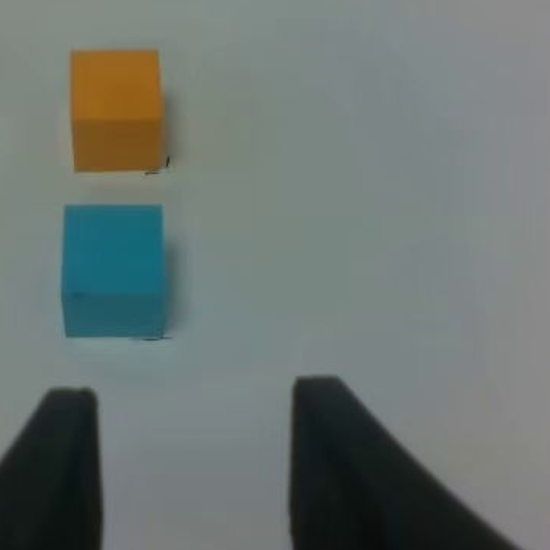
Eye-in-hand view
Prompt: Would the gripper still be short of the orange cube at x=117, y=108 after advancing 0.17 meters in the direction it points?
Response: Yes

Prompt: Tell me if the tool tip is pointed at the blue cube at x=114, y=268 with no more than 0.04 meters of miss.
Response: No

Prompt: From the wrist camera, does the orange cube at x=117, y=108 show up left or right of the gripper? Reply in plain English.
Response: Left, I think.

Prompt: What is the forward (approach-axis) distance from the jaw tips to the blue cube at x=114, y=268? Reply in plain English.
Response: Around 0.227 meters to go.

